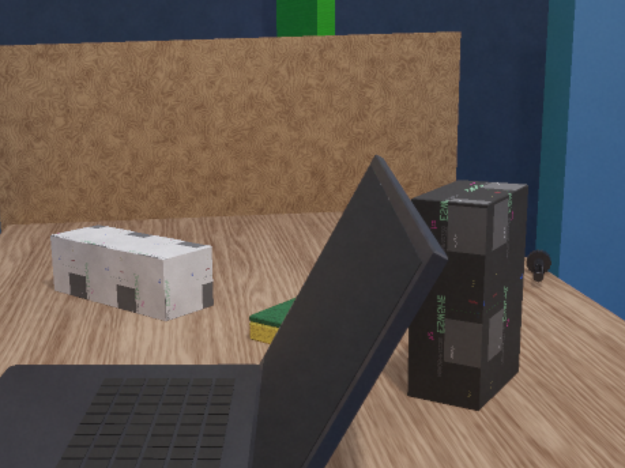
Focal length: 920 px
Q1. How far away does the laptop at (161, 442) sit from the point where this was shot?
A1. Approximately 64.3 centimetres.

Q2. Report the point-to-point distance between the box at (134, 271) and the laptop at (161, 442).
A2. Approximately 35.9 centimetres.

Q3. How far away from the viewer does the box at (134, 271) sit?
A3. Approximately 97.5 centimetres.

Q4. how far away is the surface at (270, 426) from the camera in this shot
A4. Approximately 60.3 centimetres.

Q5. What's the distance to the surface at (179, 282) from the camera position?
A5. Approximately 96.5 centimetres.

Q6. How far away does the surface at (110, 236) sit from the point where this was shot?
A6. Approximately 105.2 centimetres.

